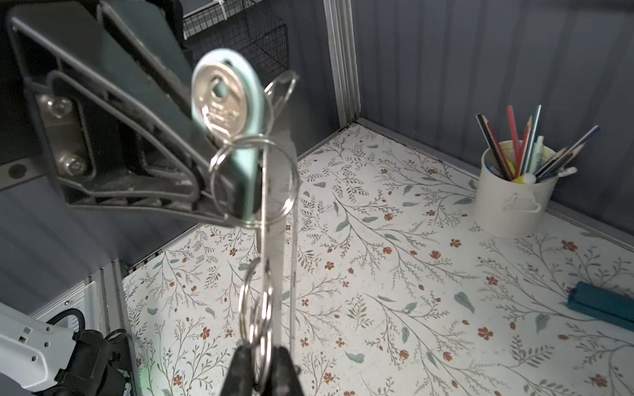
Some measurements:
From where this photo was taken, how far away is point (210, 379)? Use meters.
about 0.457 m
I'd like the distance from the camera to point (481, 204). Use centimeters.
about 54.7 cm
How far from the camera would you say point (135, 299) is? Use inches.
about 22.8 in
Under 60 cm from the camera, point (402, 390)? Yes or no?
yes
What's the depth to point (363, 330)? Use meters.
about 0.481 m
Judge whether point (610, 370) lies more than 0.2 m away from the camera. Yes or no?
yes
